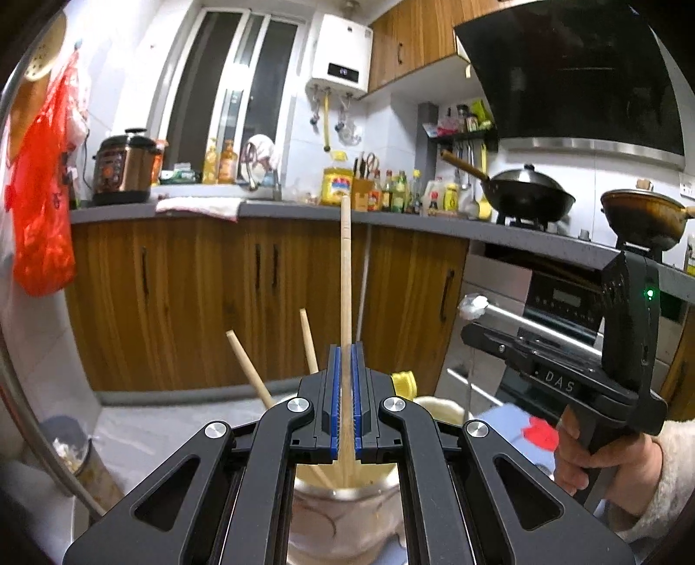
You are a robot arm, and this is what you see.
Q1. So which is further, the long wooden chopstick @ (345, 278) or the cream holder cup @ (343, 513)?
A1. the long wooden chopstick

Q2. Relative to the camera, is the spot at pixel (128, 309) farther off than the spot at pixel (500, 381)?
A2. yes

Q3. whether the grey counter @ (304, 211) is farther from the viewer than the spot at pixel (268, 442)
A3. yes

